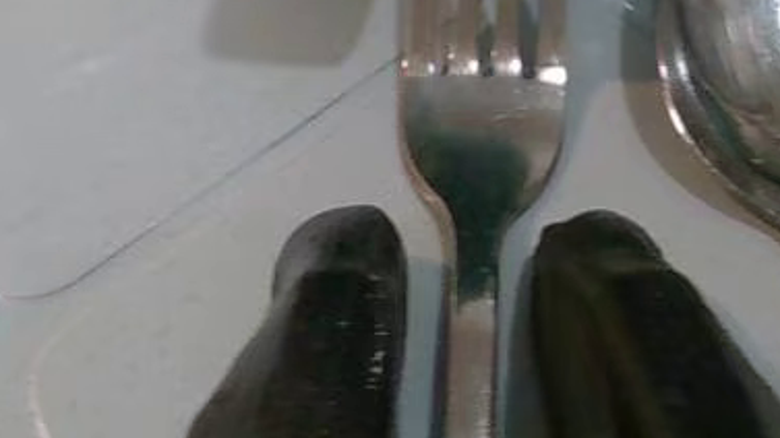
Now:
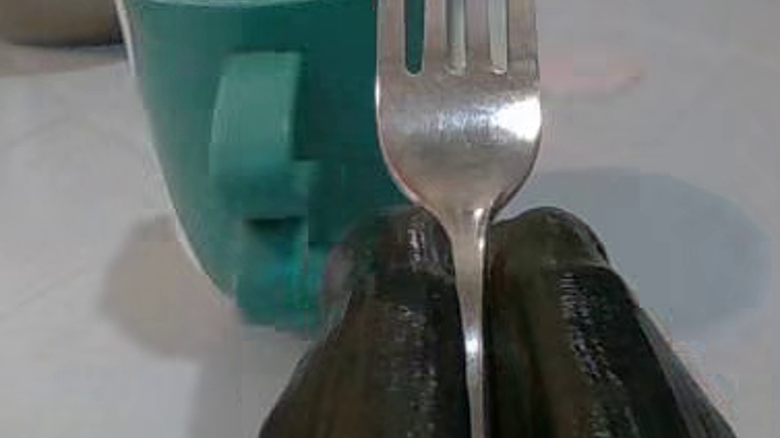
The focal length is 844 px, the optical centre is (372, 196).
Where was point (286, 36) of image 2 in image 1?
out of view
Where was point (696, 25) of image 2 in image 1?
out of view
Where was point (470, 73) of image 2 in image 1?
moved
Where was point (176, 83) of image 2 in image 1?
out of view
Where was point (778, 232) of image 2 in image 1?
out of view
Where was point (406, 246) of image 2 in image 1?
on the gripper
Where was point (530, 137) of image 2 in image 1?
moved
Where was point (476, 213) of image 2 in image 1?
moved
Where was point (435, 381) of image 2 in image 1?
on the gripper
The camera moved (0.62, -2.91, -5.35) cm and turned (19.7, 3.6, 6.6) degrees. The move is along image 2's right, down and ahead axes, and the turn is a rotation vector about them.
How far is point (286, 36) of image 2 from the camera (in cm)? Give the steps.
Match in image 1: out of view, so can't triangulate
Depth ≈ 15.5 cm
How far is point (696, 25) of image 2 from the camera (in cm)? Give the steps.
Match in image 1: out of view, so can't triangulate
Depth ≈ 34.6 cm
